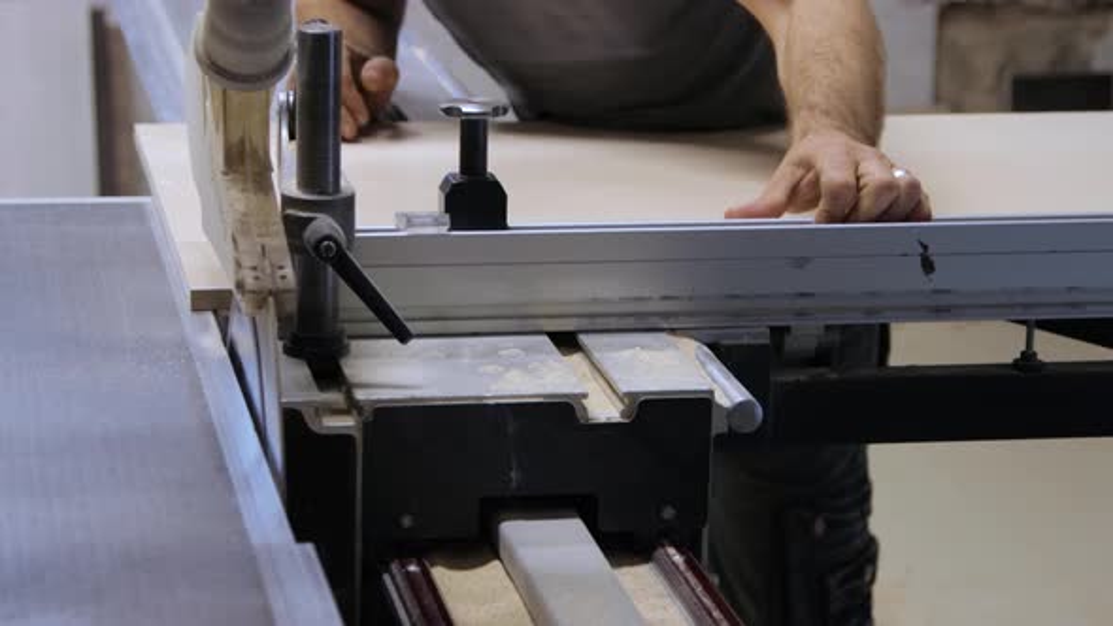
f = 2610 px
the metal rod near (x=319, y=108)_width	3 cm
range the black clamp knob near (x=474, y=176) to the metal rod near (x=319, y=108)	21 cm
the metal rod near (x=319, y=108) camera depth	190 cm
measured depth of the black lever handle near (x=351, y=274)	188 cm
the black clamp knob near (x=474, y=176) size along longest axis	10 cm
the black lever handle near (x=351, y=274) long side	11 cm
